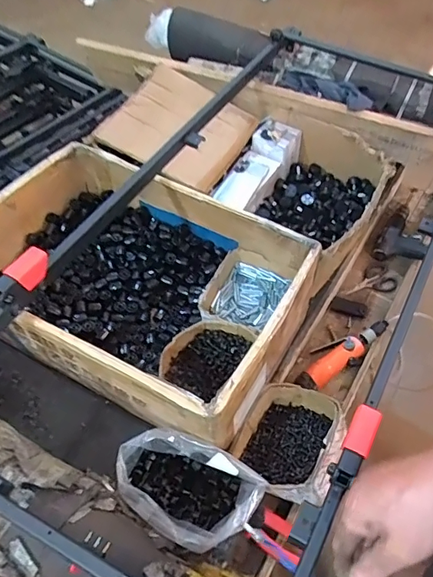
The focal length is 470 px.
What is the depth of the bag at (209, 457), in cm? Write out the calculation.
Edge pixels: (119, 446), (243, 528)
True size ~ 20.3 cm
Apparent size = sqrt((243 - 119)**2 + (528 - 446)**2) = 149 px
Depth = focal length * true size / apparent size = 470 * 20.3 / 149 = 64.0 cm
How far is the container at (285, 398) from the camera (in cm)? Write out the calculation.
Edge pixels: (307, 389), (269, 493)
True size ~ 17.0 cm
Apparent size = sqrt((307 - 269)**2 + (493 - 389)**2) = 111 px
Depth = focal length * true size / apparent size = 470 * 17.0 / 111 = 72.0 cm
